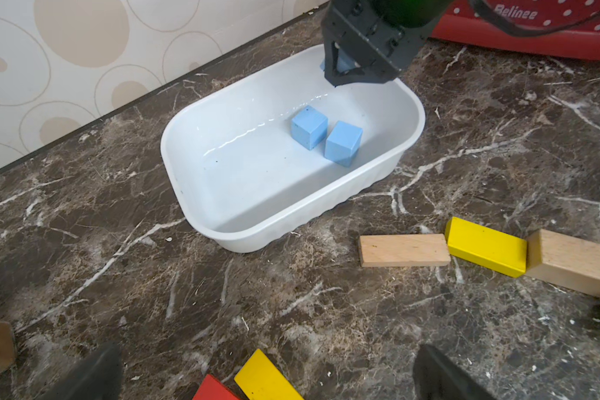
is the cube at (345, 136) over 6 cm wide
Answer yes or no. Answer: no
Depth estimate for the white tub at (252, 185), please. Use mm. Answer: The camera is 332 mm from the white tub at (252, 185).
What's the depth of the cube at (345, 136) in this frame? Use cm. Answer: Roughly 31.3 cm.
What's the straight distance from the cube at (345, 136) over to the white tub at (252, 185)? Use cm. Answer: About 11.3 cm apart.
